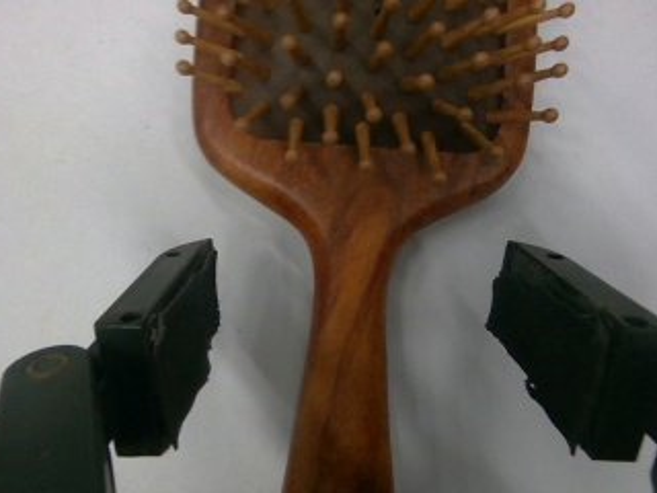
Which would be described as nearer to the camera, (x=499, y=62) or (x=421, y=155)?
(x=499, y=62)

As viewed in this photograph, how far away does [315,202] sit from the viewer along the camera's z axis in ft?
0.340

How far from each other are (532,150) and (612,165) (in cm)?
2.3

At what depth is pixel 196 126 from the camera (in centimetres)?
10.3

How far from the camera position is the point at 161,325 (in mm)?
64

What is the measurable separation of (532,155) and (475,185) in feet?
0.110

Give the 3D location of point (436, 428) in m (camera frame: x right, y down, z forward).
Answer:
(0.028, 0.048, 0.119)

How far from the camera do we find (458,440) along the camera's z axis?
11.9cm

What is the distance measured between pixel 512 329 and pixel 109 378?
7.3 cm

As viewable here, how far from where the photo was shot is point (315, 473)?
10.0 cm

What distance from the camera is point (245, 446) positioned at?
115 mm

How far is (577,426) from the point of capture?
0.071 metres

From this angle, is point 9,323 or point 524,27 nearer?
point 524,27

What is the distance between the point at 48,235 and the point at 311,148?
0.072m

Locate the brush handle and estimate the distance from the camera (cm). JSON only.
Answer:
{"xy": [343, 339], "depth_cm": 10.4}

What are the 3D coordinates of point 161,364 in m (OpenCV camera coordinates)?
(-0.024, 0.017, 0.064)

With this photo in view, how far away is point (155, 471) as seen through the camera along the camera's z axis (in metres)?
0.113

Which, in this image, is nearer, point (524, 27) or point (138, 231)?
point (524, 27)
